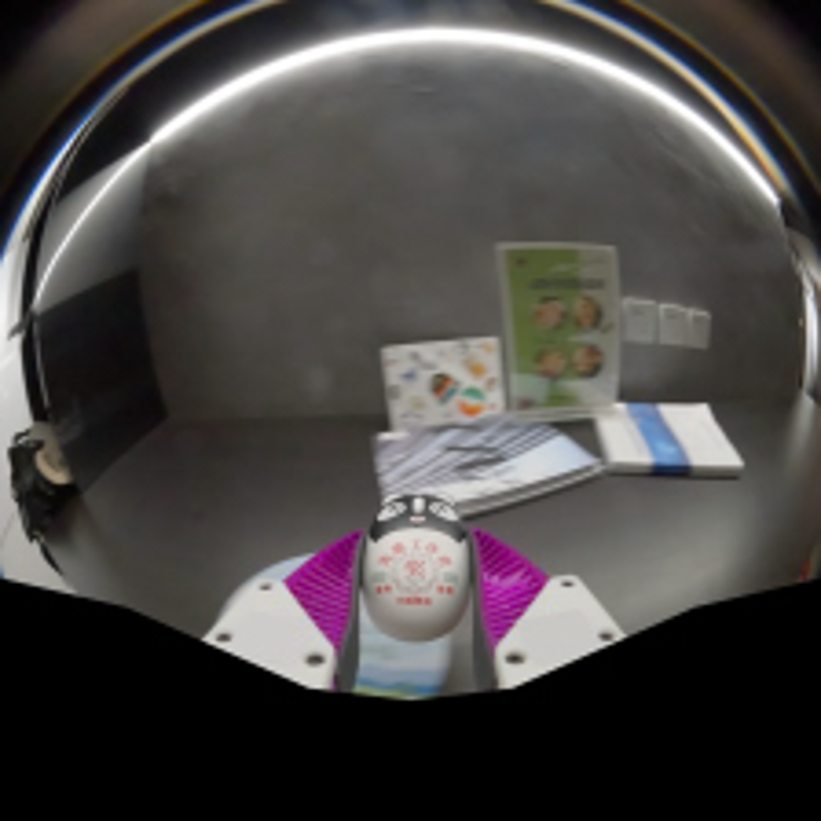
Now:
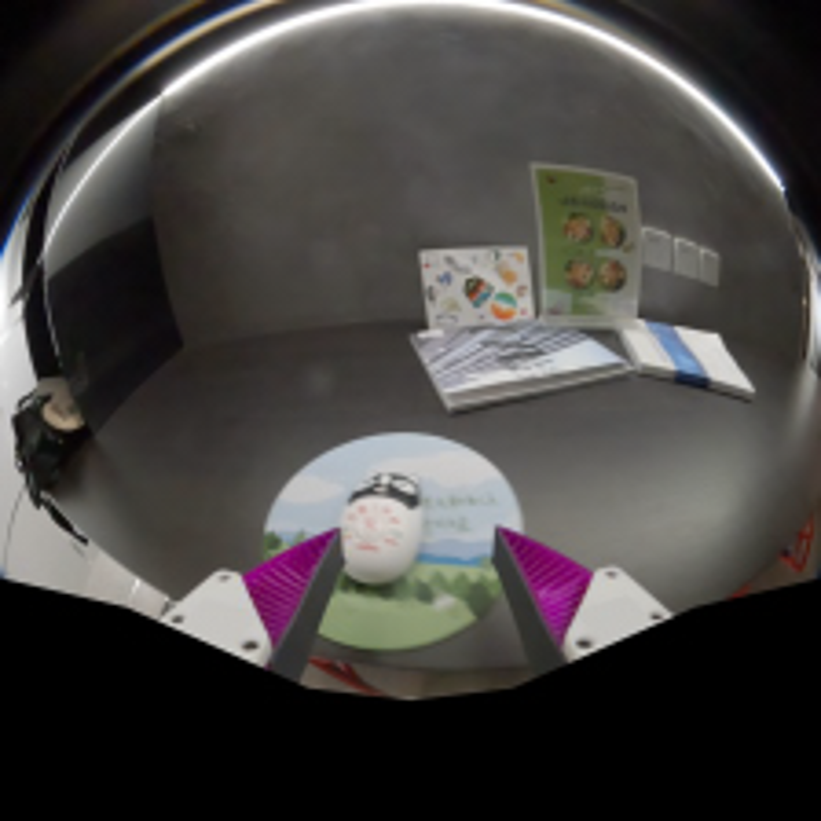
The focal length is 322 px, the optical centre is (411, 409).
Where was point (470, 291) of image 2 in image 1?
[437, 387]
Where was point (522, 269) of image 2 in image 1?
[491, 360]
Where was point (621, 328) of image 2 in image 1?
[597, 417]
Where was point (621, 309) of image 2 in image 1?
[598, 395]
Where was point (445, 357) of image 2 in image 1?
[401, 466]
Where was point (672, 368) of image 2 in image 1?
[649, 461]
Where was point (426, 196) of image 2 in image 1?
[393, 285]
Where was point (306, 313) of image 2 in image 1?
[278, 402]
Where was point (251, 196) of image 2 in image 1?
[225, 277]
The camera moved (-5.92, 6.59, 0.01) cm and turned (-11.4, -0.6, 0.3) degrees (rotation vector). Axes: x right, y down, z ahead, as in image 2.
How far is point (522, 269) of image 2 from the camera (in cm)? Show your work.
Match in image 1: (491, 360)
Lens distortion: too large to triangulate
Depth by eye ≈ 54.9 cm
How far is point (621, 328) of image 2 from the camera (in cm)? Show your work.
Match in image 1: (597, 417)
Lens distortion: too large to triangulate
Depth by eye ≈ 50.9 cm
